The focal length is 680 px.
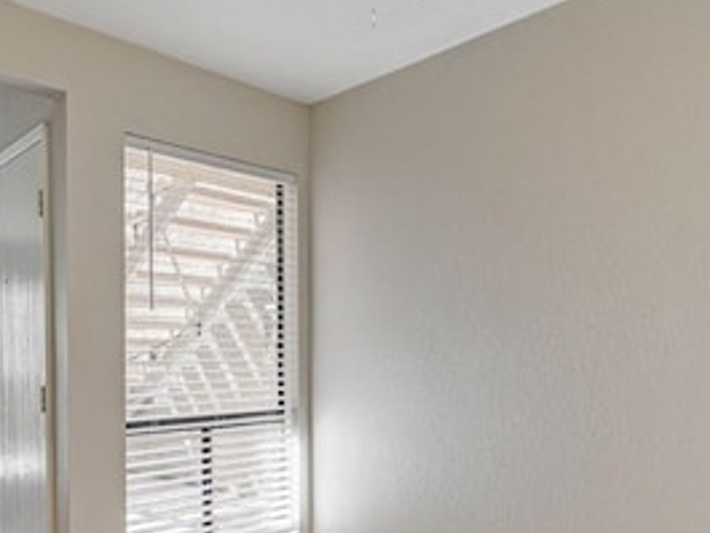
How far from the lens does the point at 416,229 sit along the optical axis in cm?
304

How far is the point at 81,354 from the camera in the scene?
106 inches

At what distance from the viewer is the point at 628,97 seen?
2.42m

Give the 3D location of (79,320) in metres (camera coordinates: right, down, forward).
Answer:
(-1.08, 0.23, 2.71)

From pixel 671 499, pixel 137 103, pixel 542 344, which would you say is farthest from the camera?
pixel 137 103

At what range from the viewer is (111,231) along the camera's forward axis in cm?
284

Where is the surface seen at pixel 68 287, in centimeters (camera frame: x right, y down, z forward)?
(-112, 10, 271)

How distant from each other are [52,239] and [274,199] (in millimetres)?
1092

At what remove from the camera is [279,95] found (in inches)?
138

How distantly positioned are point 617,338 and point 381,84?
64.8 inches

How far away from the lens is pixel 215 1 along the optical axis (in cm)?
265

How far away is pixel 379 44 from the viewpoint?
297cm

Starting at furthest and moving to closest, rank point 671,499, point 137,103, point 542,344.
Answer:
point 137,103
point 542,344
point 671,499

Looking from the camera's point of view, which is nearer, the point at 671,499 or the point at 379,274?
the point at 671,499

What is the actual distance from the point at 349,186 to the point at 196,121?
76 centimetres

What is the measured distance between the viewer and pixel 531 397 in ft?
8.33

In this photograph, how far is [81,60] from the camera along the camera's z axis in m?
2.86

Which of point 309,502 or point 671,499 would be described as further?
point 309,502

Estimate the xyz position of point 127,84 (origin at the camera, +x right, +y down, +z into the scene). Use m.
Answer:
(-0.94, -0.73, 2.98)

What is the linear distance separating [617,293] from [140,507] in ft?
6.88

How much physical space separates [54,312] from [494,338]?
1.77 m

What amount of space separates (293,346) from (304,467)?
62 cm

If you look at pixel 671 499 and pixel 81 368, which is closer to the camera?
pixel 671 499
